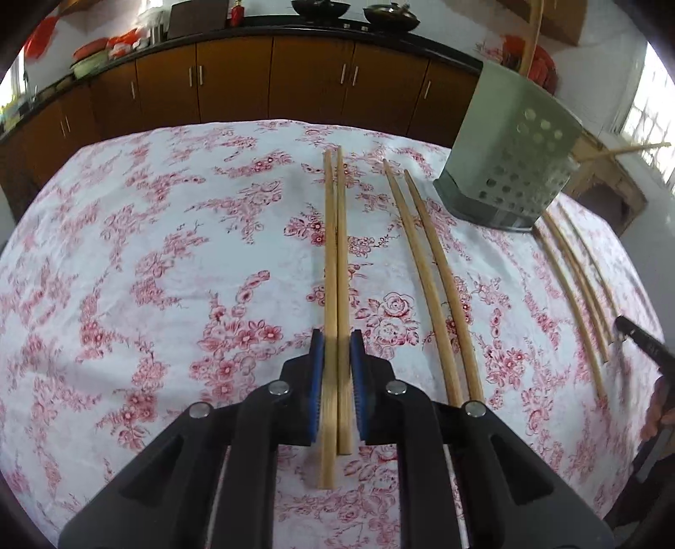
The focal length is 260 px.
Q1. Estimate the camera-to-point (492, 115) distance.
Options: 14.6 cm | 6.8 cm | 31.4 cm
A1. 14.6 cm

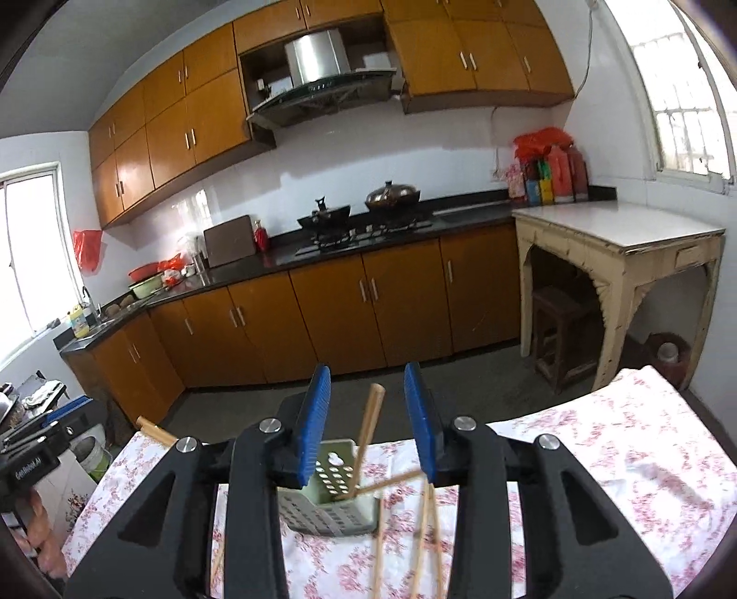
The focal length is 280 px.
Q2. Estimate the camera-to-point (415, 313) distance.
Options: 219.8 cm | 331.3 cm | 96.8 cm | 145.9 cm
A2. 145.9 cm

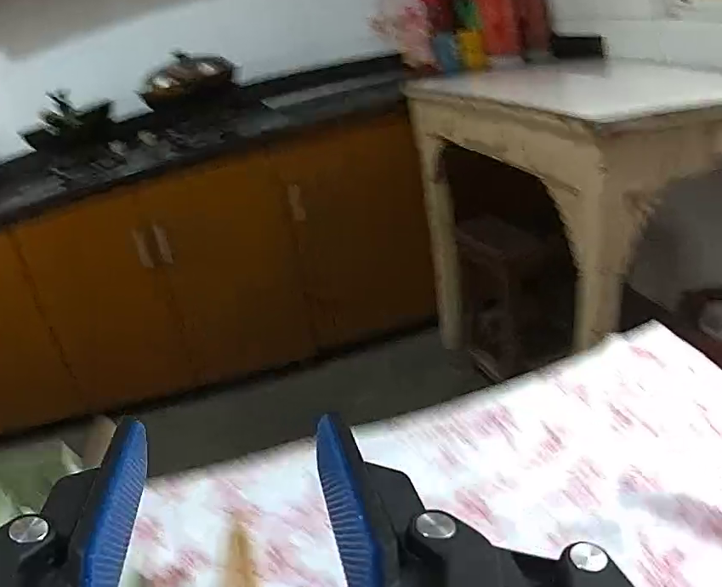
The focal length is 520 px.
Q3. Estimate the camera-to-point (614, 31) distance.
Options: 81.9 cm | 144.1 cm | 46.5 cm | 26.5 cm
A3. 144.1 cm

